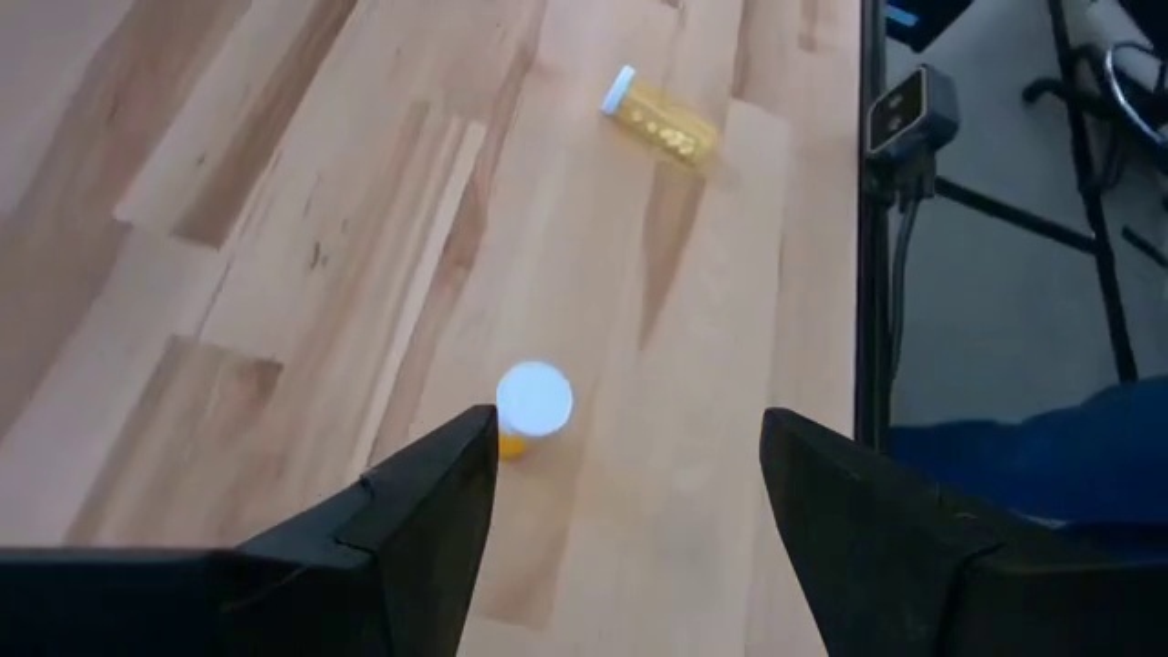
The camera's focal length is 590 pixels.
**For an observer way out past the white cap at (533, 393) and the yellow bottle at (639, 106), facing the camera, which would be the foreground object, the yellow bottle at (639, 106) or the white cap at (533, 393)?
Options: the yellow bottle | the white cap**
the yellow bottle

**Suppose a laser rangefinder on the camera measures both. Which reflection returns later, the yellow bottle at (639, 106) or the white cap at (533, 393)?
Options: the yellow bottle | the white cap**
the yellow bottle

